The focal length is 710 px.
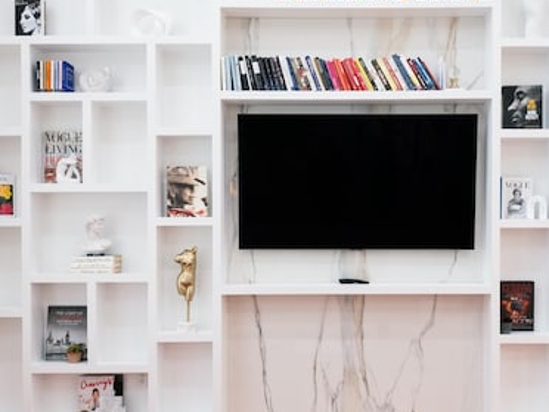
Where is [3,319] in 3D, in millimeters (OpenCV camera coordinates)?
(-1361, 575, 3742)

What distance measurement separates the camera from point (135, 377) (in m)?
3.68

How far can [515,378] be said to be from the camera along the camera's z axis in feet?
11.5

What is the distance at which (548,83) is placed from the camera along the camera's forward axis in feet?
11.4

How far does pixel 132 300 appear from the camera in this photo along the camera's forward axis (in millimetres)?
3697

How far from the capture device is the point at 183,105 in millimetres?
3690

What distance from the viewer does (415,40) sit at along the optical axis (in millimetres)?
3577

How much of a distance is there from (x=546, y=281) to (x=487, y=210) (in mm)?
473

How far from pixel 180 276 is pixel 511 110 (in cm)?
183

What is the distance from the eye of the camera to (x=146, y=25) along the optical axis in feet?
11.7

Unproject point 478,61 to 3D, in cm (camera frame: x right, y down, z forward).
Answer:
(105, -74, 356)

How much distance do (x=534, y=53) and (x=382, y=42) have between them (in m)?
0.77

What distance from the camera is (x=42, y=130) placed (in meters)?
3.73

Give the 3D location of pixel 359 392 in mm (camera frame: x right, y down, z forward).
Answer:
(434, 949, 3600)

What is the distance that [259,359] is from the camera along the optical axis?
3.65 m

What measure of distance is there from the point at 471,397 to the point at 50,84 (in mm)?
2624

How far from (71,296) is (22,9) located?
1.45 metres

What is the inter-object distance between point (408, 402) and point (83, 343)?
5.47 ft
